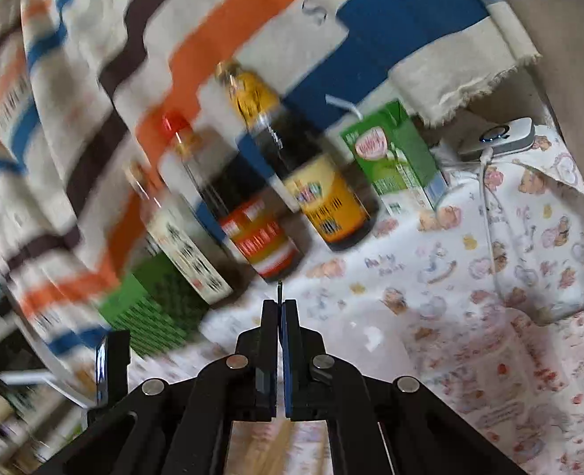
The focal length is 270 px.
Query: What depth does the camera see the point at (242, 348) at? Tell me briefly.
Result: It's about 88mm away.
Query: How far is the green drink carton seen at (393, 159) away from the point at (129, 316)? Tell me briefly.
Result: Looks like 427mm.
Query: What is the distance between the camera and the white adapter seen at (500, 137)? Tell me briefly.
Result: 206mm or so.
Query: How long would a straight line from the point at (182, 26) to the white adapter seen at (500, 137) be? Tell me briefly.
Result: Looks like 382mm.
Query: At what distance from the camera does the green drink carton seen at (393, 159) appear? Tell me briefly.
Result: 238mm from the camera.
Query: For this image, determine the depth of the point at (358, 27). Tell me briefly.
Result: 161mm from the camera.
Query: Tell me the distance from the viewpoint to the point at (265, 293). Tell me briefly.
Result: It's roughly 337mm from the lens.
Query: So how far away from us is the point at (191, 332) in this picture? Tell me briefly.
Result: Maybe 359mm.
